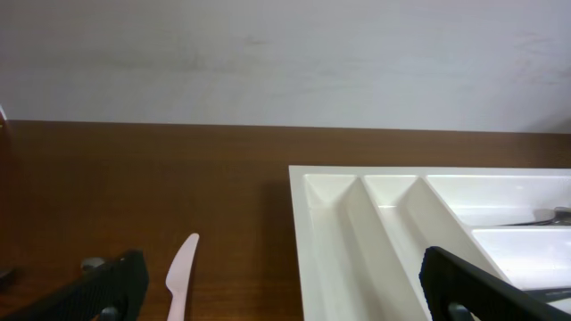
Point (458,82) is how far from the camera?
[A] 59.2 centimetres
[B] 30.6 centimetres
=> A
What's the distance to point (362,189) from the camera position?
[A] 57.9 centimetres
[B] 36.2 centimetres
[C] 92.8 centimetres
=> B
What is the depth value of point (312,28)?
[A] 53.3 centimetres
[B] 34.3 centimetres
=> A
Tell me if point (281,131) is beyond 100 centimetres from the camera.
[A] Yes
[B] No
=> B
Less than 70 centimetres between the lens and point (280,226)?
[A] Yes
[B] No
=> A
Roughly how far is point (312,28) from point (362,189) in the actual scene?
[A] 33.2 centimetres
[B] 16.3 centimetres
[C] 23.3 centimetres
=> A
